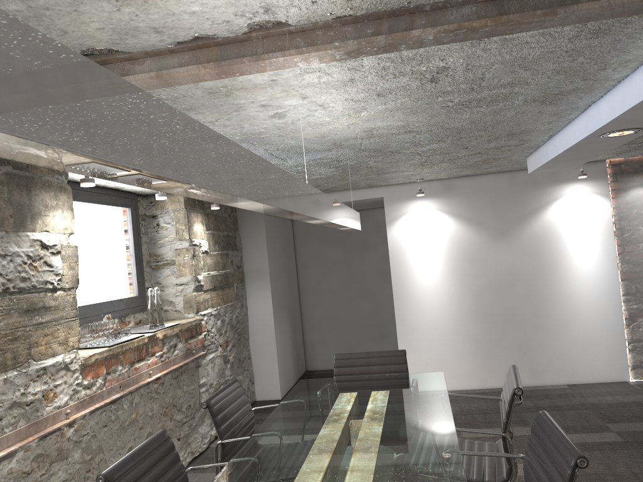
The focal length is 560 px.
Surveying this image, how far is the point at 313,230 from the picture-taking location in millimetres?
7287

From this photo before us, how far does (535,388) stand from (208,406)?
3.84m

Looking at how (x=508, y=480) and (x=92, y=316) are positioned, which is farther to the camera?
(x=92, y=316)

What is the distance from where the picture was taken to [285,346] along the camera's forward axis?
20.8 ft

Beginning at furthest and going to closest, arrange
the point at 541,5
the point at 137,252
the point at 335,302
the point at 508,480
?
the point at 335,302 → the point at 137,252 → the point at 508,480 → the point at 541,5

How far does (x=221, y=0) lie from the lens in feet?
4.54

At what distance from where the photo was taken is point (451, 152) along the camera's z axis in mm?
4052

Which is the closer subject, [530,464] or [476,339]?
[530,464]

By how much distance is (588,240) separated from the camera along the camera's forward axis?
5.44m

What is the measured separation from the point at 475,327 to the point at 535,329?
578 mm

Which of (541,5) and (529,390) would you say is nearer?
(541,5)

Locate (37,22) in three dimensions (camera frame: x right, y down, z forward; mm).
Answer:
(-715, -552, 1405)

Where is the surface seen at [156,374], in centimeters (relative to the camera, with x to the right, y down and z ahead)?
(-112, 91, 380)

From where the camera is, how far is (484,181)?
18.4 ft

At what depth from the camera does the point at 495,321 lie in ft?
18.3

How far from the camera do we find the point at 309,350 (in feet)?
23.9

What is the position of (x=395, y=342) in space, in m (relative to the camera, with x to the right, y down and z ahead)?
(0.94, 1.30, 7.09)

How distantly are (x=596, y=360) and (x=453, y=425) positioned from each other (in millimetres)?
3690

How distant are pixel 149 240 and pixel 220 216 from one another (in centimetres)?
91

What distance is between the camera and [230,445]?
9.13 ft

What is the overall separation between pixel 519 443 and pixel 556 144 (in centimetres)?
214

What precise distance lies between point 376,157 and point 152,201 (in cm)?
202

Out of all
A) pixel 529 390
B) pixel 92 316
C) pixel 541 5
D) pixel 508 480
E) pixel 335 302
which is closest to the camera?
pixel 541 5
